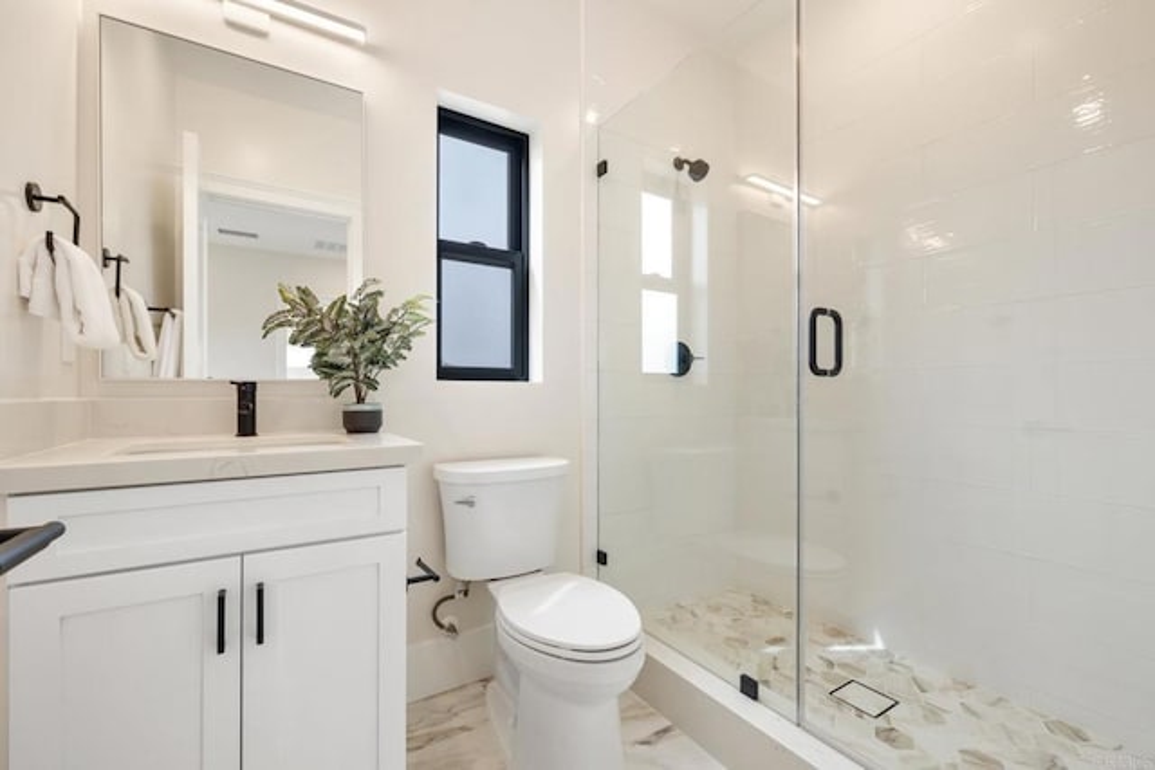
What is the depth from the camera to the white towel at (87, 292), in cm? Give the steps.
Opposite edges: (68, 240), (96, 350)
Actual size across the line of sight: about 22.4 cm
Size in the image = sqrt((96 - 68)^2 + (350 - 240)^2) = 114 px
Focal length: about 530 px
Distance = focal length * actual size / size in the image = 530 * 22.4 / 114 = 104.1 cm
